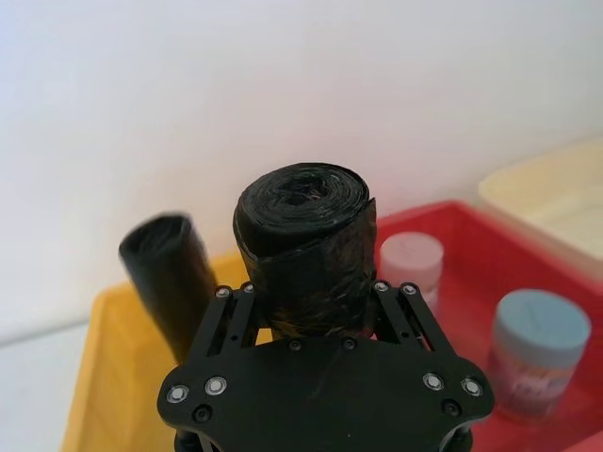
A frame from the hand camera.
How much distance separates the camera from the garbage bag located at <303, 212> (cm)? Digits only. 12.7
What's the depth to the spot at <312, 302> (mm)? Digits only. 136
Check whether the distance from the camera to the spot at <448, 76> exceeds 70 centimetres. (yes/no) no
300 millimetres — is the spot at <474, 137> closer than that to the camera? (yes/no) no
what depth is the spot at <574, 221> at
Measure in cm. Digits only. 51.0
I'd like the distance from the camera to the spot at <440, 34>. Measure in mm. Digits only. 371
